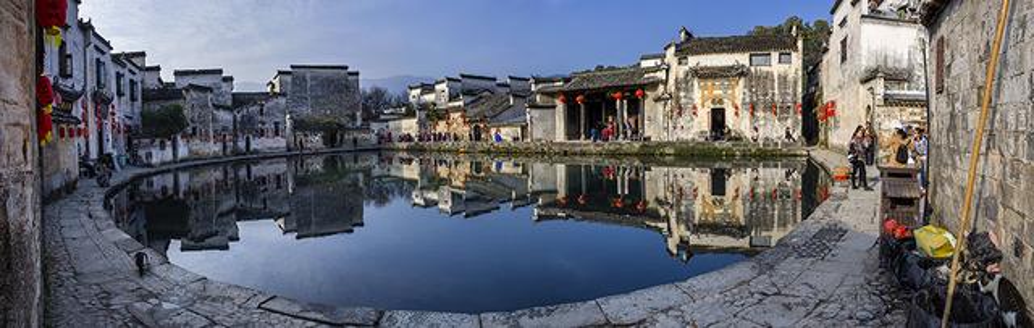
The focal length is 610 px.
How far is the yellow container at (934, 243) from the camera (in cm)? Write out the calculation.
Edge pixels: (915, 241), (956, 241)
Physical size: about 31.6 cm
Size in pixels = 956 - 915 = 41 px
Depth = focal length * physical size / size in pixels = 610 * 31.6 / 41 = 470.1 cm
